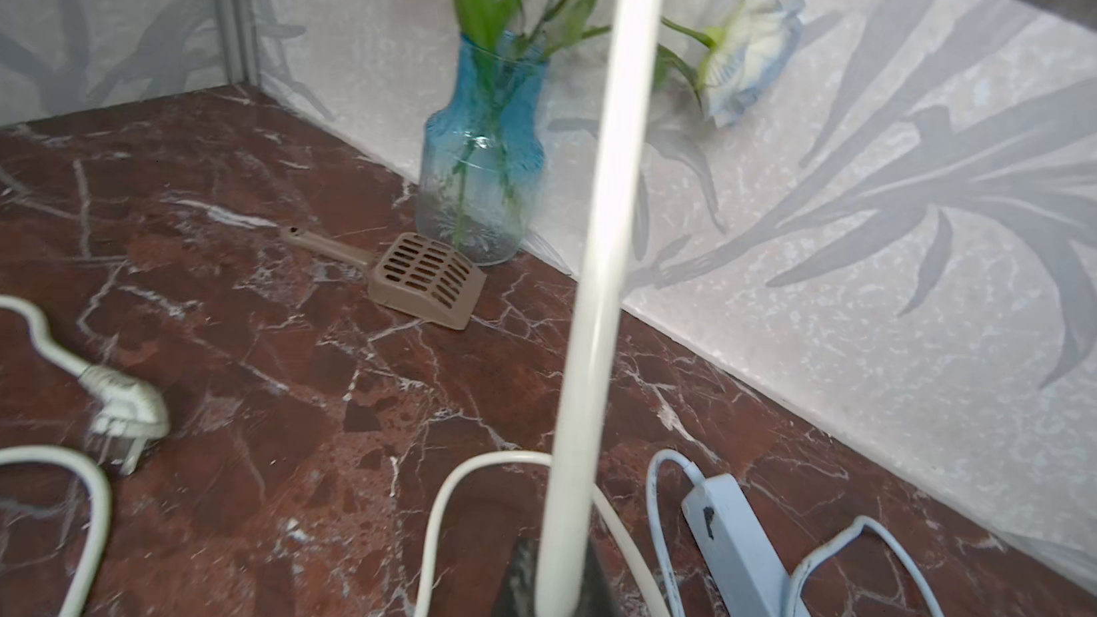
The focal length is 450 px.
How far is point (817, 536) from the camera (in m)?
0.378
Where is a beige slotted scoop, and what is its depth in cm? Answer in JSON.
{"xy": [425, 281], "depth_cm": 42.0}
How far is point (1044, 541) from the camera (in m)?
0.461
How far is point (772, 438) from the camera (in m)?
0.442
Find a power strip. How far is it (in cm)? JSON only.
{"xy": [745, 564], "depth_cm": 29.8}
